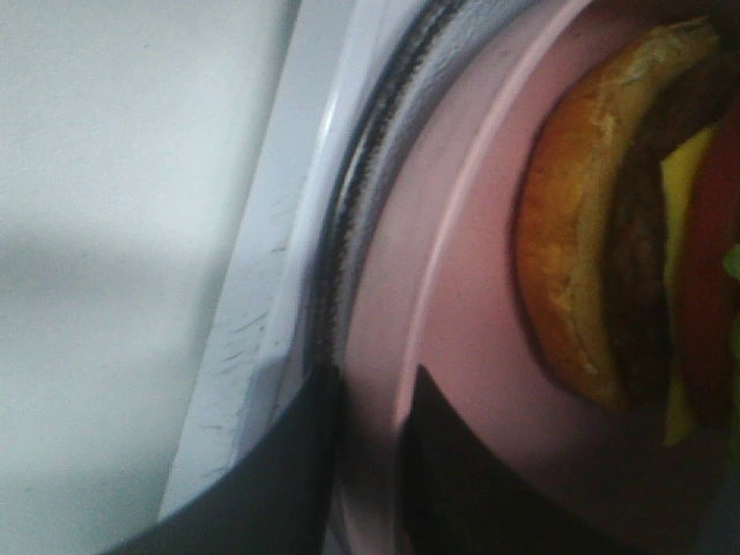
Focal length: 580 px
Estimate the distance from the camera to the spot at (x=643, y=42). 15.6 centimetres
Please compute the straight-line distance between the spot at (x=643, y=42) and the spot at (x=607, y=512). 14.6 centimetres
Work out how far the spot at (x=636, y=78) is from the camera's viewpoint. 15.2 centimetres
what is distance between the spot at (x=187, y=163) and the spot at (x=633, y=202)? 11.8 centimetres
